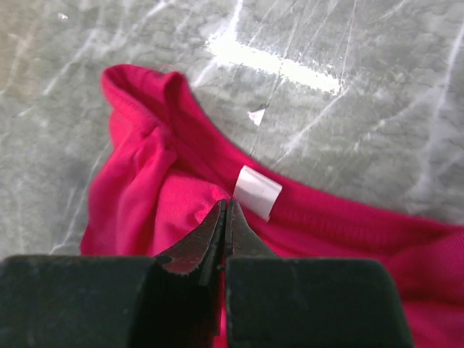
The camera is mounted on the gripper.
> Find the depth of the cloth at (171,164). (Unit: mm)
169 mm
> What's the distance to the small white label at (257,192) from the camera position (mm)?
162 mm
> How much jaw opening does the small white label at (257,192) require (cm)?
2.4 cm
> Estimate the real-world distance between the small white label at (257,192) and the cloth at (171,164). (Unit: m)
0.053 m
